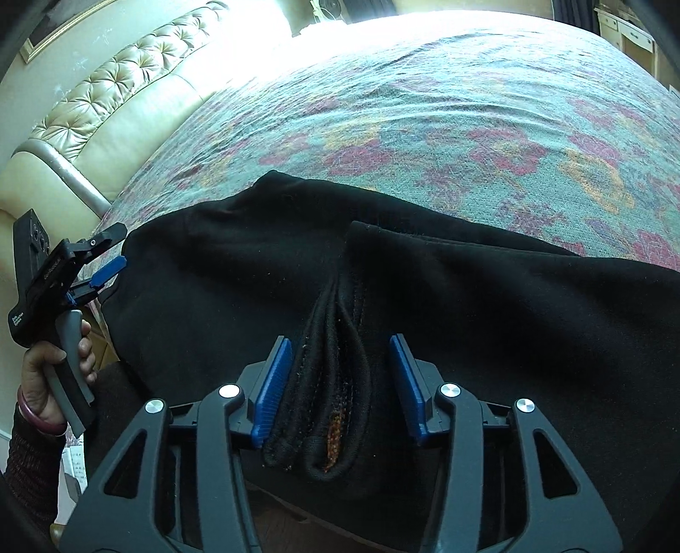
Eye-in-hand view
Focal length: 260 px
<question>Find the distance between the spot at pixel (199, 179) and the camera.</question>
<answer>39.4 cm from the camera.</answer>
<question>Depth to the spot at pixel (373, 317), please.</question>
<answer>That's 13.6 cm.</answer>
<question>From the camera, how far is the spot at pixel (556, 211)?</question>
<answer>14.0 cm or so.</answer>
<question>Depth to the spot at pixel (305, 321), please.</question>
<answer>The camera is 16.0 cm from the spot at pixel (305, 321).</answer>
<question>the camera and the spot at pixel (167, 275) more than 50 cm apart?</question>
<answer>No.</answer>
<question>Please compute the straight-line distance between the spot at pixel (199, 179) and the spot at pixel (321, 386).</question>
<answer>Looks like 43.0 cm.</answer>
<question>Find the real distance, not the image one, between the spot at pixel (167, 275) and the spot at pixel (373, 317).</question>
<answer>Approximately 23.9 cm.</answer>
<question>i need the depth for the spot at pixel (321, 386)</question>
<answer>That's 11.4 cm.</answer>
